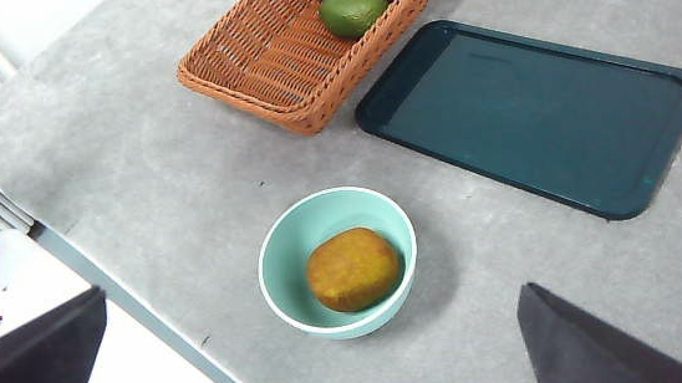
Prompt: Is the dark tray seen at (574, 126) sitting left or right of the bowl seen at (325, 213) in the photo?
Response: Right

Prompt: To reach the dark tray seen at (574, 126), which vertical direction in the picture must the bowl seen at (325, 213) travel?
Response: Up

